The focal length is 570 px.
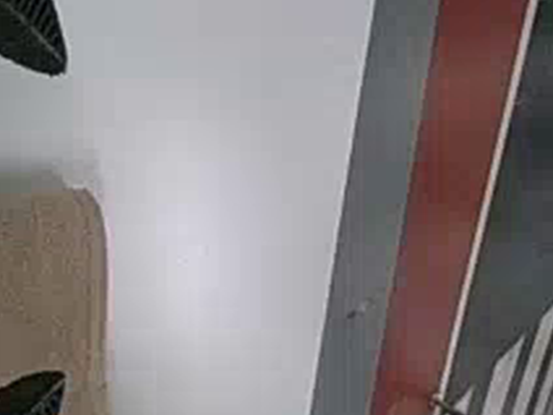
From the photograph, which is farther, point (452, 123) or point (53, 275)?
point (452, 123)

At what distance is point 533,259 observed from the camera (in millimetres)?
4227

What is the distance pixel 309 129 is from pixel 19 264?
0.236 metres

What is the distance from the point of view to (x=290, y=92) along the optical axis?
0.422m

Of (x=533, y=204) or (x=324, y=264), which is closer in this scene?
(x=324, y=264)

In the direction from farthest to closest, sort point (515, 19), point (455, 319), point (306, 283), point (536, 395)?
point (536, 395)
point (455, 319)
point (515, 19)
point (306, 283)

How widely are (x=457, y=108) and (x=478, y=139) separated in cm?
34.7

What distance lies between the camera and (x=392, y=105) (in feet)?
6.768

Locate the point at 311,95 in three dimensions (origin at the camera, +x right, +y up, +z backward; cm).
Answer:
(2.8, 8.7, -43.9)

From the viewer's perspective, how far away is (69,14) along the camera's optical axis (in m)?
0.289

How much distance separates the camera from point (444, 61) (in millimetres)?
2240

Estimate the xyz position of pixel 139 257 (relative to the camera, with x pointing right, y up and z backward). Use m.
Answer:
(-0.089, -0.033, -0.371)

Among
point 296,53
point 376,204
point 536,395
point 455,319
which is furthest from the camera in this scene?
point 536,395

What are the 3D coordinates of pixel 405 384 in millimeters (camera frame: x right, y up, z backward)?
(713, -977, -3063)

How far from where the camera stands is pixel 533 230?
13.069 ft

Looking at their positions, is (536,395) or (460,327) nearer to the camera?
(460,327)

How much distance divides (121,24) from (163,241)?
0.141 metres

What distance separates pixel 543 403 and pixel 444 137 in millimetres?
5337

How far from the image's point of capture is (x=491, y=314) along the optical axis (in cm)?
388.4

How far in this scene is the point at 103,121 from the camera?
322mm

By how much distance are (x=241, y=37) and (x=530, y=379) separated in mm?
6066

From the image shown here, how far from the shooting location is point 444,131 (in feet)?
8.010

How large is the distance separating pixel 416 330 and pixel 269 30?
9.081 ft
